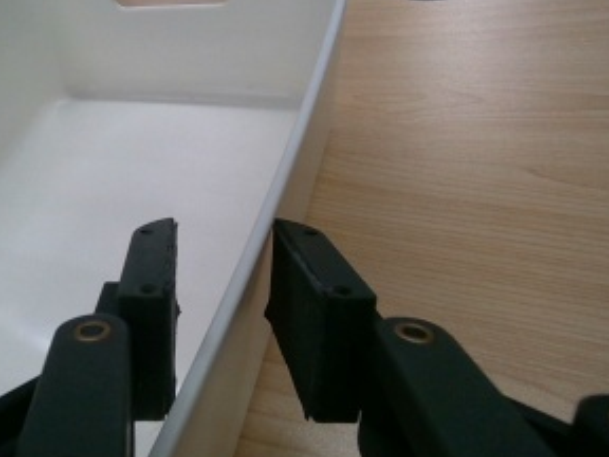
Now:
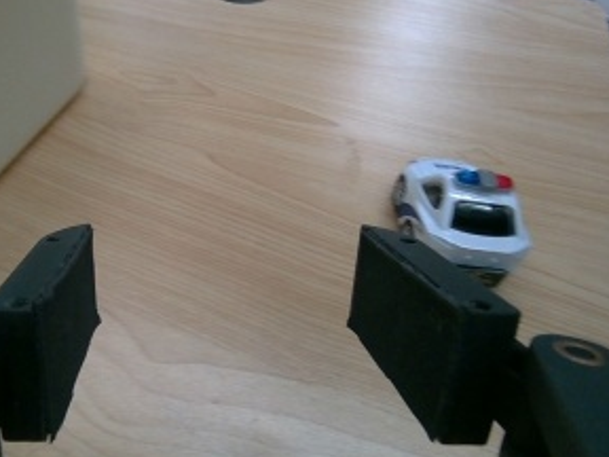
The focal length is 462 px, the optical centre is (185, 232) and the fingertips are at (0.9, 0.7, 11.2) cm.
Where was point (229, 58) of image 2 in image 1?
[471, 57]
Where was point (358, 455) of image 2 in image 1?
out of view
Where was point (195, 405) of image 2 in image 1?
out of view
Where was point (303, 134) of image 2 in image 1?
out of view
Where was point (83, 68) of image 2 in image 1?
[333, 102]
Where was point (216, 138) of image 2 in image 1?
[523, 148]
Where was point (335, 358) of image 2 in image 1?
out of view
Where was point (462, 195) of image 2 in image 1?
out of view
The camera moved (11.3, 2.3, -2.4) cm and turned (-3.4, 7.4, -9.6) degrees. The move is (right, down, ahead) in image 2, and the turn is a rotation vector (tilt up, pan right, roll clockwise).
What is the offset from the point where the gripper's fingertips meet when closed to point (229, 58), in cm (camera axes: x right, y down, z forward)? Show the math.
In image 1: (471, 57)
Lens distortion: small
With the camera's turn undone = (471, 57) rotated by (3.4, -7.4, 9.6) degrees = (425, 82)
Shift in x = 425 - 229 = 196 px
Pixels from centre = 425 - 185 = 240 px
Depth = (focal length × move right - pixels from centre × move ahead) / shift = (462 × 11.3 - 240 × (-2.4)) / 196 = (5220.6 - (-576)) / 196 = 5796.6 / 196 = 29.6 cm
Right of the camera = (x - centre x) × depth / focal length = (229 - 185) × 29.6 / 462 = 2.8 cm
Down from the camera = (y - centre y) × depth / focal length = (58 - 232) × 29.6 / 462 = -11.1 cm
Offset = (right, down, depth) - fingertips = (2.8, -11.1, 29.6) - (0.9, 0.7, 11.2) = (1.9, -11.8, 18.4) cm
If I closed now, would that point be between the fingertips? no
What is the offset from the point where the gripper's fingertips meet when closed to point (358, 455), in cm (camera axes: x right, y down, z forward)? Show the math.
In image 1: out of view, so can't triangulate
Depth by eye ≈ 15.0 cm
Right of the camera = (x - centre x) × depth / focal length = (358 - 185) × 15.0 / 462 = 5.6 cm
Down from the camera = (y - centre y) × depth / focal length = (455 - 232) × 15.0 / 462 = 7.2 cm
Offset = (right, down, depth) - fingertips = (5.6, 7.2, 15.0) - (0.9, 0.7, 11.2) = (4.7, 6.5, 3.8) cm
If I closed now, would that point be between the fingertips? no
